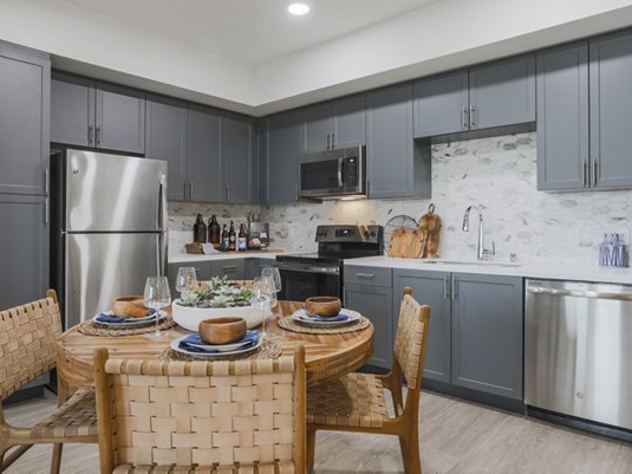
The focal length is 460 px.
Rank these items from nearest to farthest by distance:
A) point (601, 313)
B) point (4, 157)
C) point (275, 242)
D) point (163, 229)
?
point (601, 313) → point (4, 157) → point (163, 229) → point (275, 242)

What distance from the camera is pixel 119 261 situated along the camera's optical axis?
10.9 ft

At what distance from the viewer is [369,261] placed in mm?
3530

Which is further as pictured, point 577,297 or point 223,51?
point 223,51

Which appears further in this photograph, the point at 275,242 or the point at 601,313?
the point at 275,242

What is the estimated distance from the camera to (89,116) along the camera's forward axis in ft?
11.6

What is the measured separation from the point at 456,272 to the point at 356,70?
69.2 inches

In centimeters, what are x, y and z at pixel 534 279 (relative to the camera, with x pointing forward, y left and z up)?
(269, -128, -25)

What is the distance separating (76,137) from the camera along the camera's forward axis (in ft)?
11.4

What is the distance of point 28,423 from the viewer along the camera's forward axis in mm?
2670

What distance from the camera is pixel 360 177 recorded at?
12.7 ft

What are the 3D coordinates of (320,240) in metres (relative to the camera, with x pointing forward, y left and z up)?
(4.41, -0.05, -0.03)

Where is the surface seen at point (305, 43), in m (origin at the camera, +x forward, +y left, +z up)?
(3.84, 0.09, 1.61)

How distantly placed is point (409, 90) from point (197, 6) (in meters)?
1.67

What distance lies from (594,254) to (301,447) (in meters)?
2.77

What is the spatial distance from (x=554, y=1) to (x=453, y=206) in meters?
1.56

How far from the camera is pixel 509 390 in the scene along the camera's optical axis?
281cm

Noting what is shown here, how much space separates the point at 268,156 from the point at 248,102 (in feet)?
1.93

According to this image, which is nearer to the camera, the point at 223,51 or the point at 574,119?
the point at 574,119

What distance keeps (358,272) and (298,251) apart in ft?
4.69

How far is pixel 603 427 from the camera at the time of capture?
8.24 ft

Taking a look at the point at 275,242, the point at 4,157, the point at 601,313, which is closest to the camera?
the point at 601,313

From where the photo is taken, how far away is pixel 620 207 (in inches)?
116
